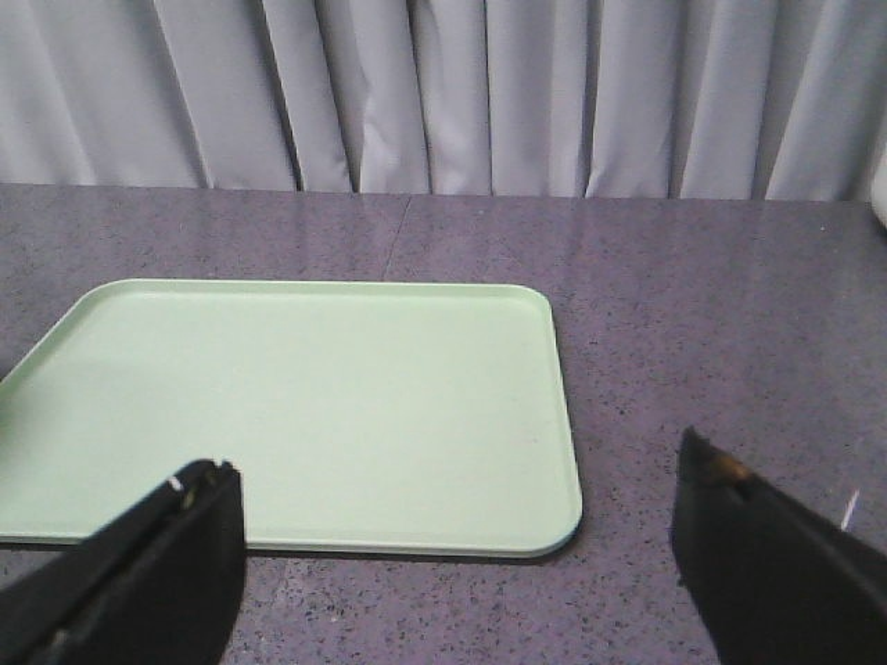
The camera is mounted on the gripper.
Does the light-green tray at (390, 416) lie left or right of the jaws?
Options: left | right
left
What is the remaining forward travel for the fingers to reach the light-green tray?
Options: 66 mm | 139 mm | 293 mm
293 mm
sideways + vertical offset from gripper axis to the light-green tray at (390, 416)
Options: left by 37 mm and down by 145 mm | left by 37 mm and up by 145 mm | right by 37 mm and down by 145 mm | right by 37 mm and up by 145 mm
left by 37 mm and down by 145 mm
